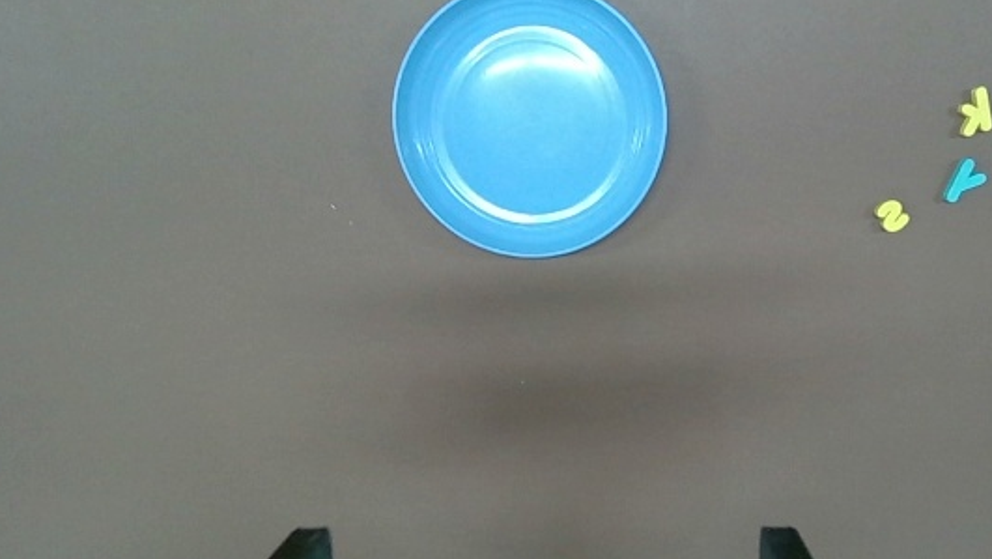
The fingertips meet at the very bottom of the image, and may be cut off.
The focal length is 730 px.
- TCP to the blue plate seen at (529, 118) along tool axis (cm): 38.8
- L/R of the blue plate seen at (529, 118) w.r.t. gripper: left
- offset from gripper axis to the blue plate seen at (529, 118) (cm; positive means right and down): -3.8, -14.1
